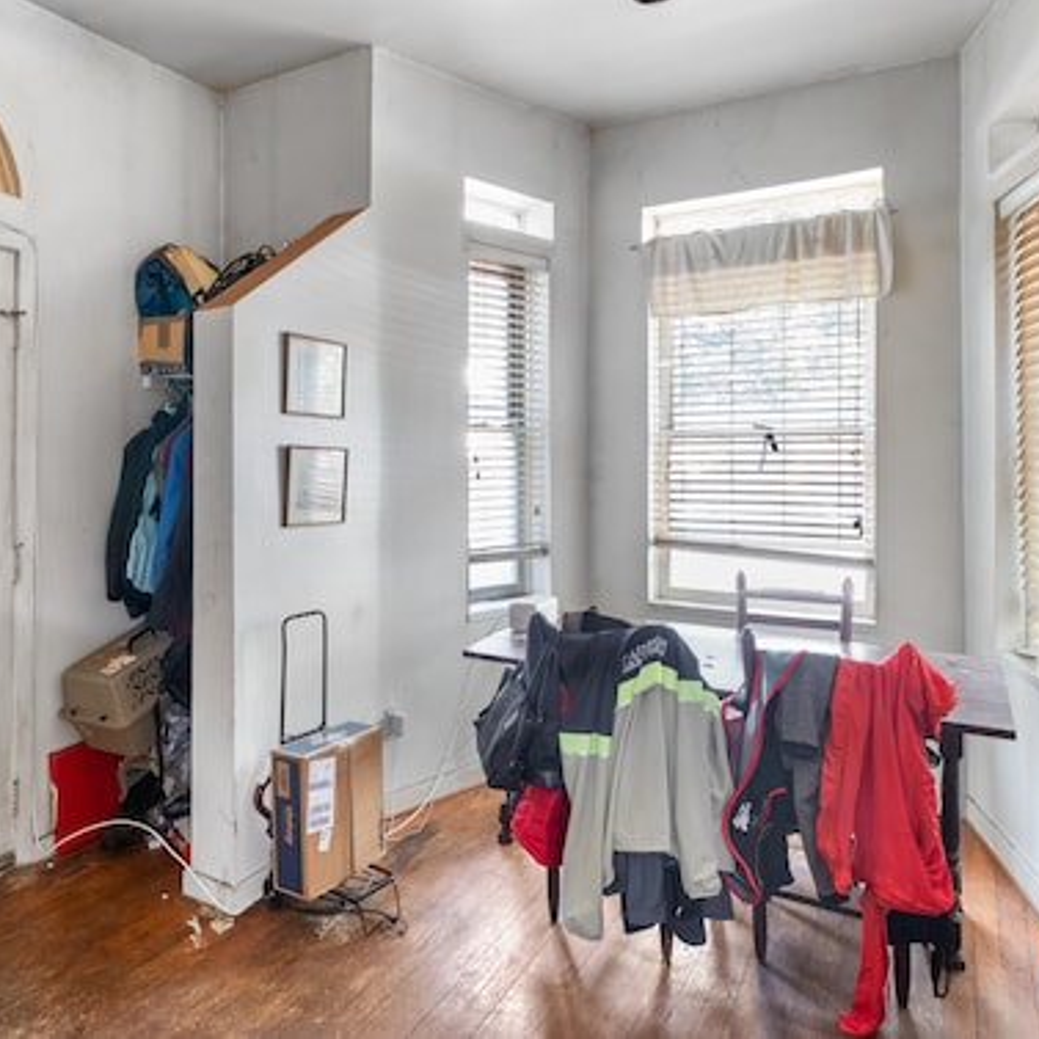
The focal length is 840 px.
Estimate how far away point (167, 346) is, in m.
3.131
